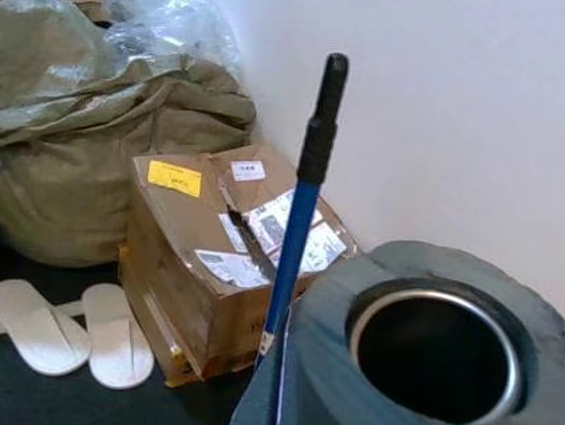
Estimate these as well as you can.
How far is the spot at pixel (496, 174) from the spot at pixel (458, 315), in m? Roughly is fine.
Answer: about 0.68 metres
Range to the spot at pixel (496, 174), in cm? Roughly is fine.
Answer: about 69 centimetres
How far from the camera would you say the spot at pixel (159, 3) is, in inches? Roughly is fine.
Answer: about 49 inches
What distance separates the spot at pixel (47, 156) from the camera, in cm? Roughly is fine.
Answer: about 103 centimetres
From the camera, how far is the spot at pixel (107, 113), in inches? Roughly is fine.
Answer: about 40 inches
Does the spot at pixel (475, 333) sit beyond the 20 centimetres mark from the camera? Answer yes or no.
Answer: no
